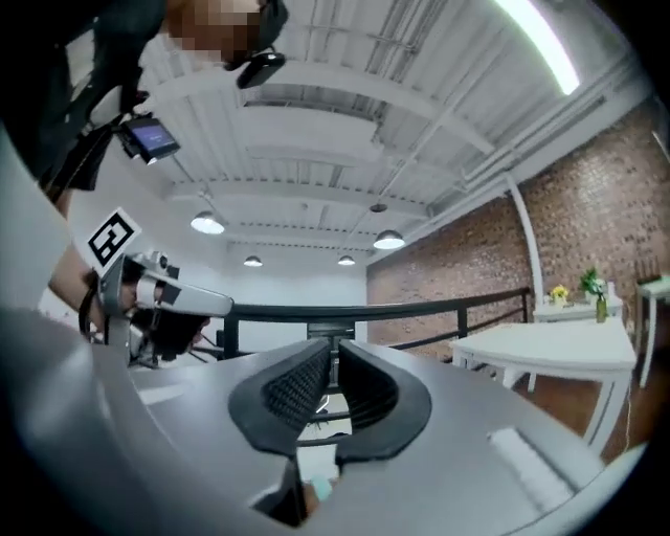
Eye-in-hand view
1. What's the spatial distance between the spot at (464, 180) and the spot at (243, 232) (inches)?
199.4 inches
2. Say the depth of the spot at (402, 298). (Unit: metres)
3.983 metres
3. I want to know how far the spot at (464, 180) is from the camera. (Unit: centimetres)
204.2 centimetres
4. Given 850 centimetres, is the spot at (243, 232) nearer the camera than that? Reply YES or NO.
YES
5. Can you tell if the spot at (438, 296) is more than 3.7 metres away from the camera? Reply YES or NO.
NO
